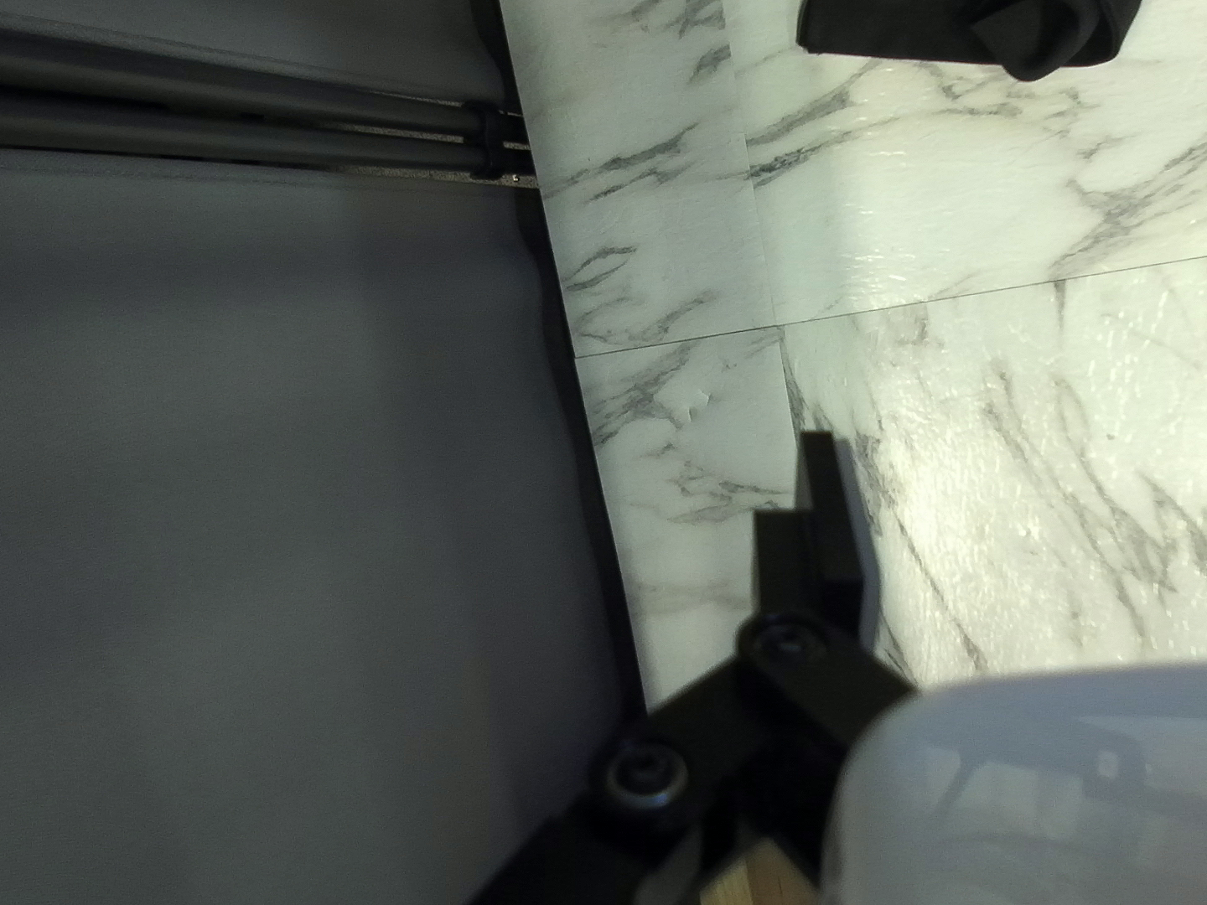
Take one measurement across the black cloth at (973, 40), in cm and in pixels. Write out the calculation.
Physical size ≈ 18.2 cm
Endpoints: (798, 40), (1121, 40)
Size in the image = 1121 - 798 = 323 px
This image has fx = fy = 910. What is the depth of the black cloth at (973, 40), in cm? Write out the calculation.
Distance from the camera = focal length · physical size / size in the image = 910 · 18.2 / 323 = 51.3 cm
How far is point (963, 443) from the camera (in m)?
0.58
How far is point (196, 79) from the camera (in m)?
0.42
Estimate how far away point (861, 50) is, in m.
0.54
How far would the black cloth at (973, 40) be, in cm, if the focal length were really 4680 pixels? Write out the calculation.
Distance from the camera = focal length · physical size / size in the image = 4680 · 18.2 / 323 = 263.7 cm
